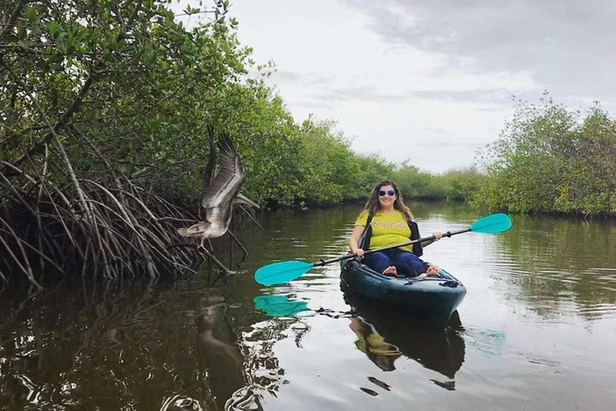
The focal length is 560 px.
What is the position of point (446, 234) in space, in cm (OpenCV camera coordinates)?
(154, 32, 626)

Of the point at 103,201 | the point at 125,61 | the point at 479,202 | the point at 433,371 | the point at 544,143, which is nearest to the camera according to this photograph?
the point at 433,371

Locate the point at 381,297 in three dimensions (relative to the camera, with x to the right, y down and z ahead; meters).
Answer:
(0.73, 0.91, 5.59)

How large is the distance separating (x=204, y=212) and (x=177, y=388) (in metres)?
3.87

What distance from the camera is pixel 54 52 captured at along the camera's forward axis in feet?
14.8

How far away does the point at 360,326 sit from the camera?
5.27 meters

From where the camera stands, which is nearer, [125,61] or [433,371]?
[433,371]

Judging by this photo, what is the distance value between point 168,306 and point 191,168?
4449mm

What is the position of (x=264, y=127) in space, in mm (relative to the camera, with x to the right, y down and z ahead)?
(-860, -1530, 11047)

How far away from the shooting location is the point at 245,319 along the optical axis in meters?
5.48

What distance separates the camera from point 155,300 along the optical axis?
6188 mm

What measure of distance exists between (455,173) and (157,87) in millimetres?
61845

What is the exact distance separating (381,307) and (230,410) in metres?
2.78

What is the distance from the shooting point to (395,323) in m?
5.35

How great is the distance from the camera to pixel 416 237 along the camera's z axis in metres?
6.38

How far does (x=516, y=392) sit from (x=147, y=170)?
23.5 ft

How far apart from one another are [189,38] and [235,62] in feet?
9.61

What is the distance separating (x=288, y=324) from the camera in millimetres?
5230

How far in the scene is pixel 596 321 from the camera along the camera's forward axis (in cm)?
543

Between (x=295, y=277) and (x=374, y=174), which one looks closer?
(x=295, y=277)

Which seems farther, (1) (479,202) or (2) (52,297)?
(1) (479,202)

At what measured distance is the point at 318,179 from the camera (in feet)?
88.8

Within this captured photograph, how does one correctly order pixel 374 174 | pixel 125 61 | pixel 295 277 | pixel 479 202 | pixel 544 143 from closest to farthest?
pixel 125 61, pixel 295 277, pixel 544 143, pixel 479 202, pixel 374 174
